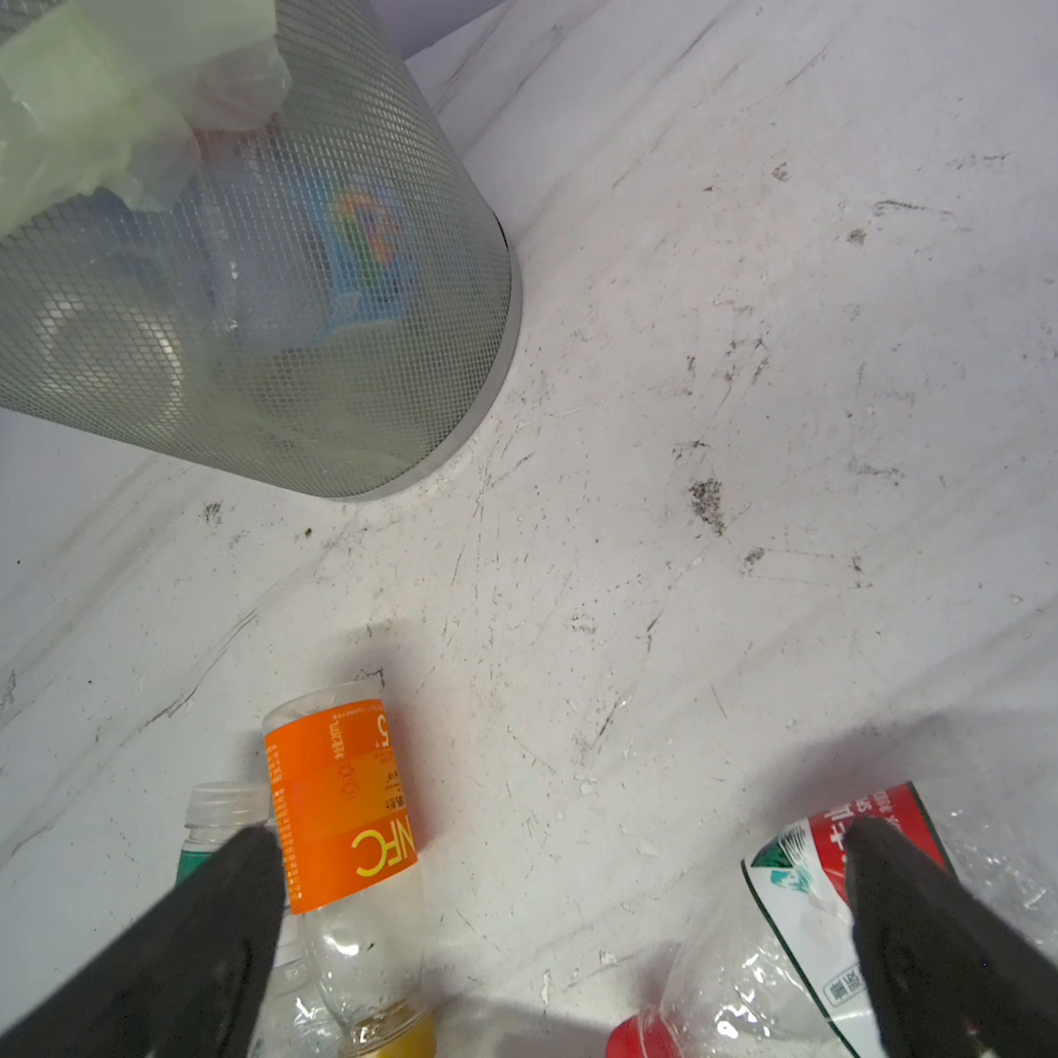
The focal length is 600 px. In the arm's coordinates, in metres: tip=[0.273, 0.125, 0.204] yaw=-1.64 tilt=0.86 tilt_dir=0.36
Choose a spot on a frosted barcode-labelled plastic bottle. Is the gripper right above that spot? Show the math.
Frosted barcode-labelled plastic bottle: at (345, 828)
Going straight down, the gripper lands at: (739, 757)
Gap right in the picture: about -0.170 m
Gap up in the picture: about -0.030 m
Picture right, in the arm's axes = (cos(yaw), sin(yaw)) = (cos(-1.64), sin(-1.64)) = (-0.069, -0.998)
Picture up, in the arm's axes = (-sin(yaw), cos(yaw)) = (0.998, -0.069)
Move = gap right * picture right + gap up * picture up = -0.170 * (-0.069, -0.998) + (-0.030) * (0.998, -0.069) = (-0.018, 0.172) m
Target = tip + move = (0.273, 0.125) + (-0.018, 0.172) = (0.255, 0.297) m
Distance to move = sqrt((-0.018)^2 + 0.172^2) = 0.173 m
Lined up (within 0.02 m)? 0.173 >= 0.02, so no
